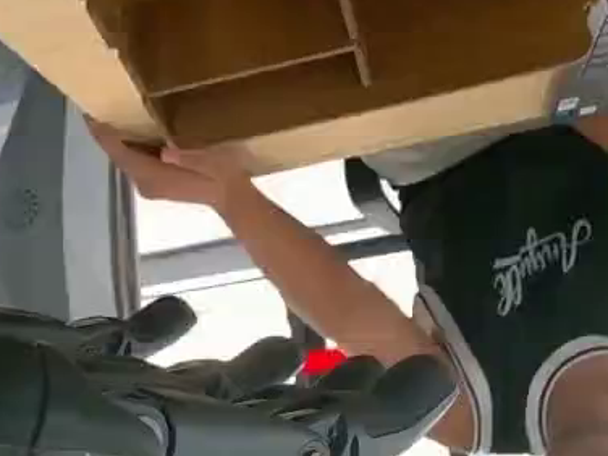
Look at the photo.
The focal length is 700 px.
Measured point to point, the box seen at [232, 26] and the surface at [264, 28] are 1.5 cm apart.
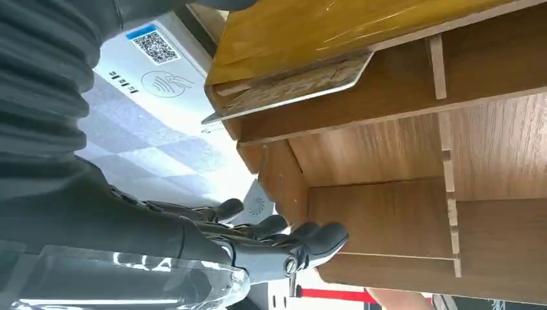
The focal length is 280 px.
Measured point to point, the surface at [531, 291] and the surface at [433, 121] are 10.9 cm apart.
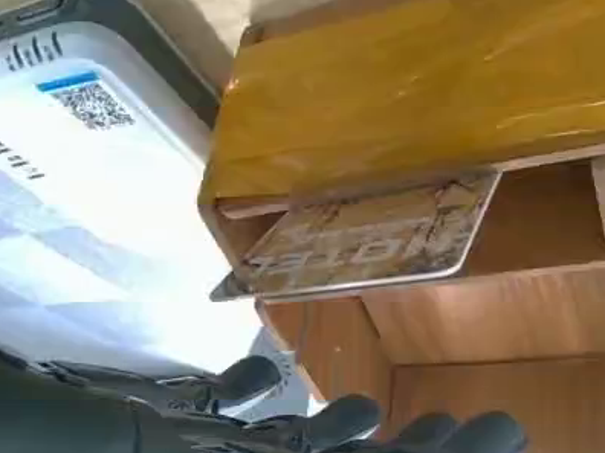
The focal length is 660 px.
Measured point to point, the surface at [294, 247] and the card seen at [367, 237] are 1.8 cm apart.
